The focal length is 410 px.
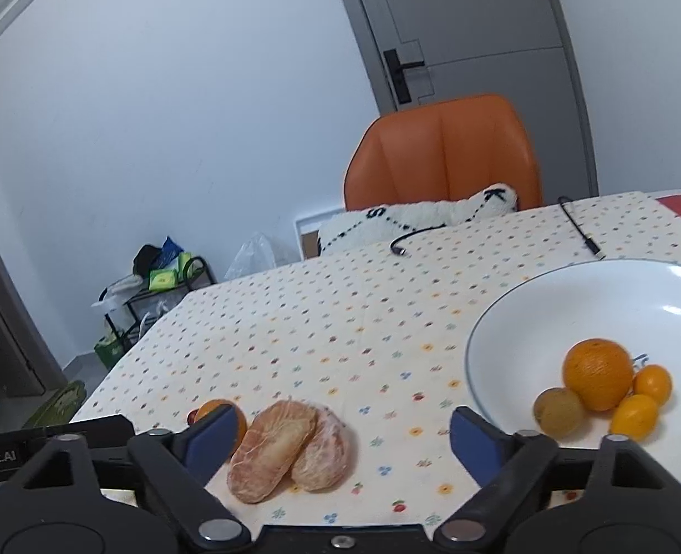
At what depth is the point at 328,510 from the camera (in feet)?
0.667

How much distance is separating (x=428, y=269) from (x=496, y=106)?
0.579 m

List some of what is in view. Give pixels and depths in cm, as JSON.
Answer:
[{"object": "brownish fruit", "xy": [559, 411], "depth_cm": 18.2}, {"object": "white plate", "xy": [664, 301], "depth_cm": 23.1}]

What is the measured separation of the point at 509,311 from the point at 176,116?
1887 mm

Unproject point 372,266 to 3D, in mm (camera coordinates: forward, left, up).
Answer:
(507, -39, 13)

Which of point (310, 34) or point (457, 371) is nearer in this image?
point (457, 371)

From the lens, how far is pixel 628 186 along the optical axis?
1.275 m

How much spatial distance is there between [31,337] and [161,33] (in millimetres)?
1996

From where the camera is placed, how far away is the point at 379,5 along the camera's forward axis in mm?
1429

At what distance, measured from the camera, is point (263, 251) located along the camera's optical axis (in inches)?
66.80

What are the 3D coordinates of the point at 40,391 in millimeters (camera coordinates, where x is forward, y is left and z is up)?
(2284, 2133, -757)

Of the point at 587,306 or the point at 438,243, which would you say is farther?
the point at 438,243

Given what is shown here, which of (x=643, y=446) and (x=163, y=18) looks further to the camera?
(x=163, y=18)

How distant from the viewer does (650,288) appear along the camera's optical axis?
0.242 metres

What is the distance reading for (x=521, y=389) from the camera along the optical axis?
226 mm

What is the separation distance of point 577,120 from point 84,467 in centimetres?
192.2

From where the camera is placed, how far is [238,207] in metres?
1.886

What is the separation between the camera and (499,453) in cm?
9.1
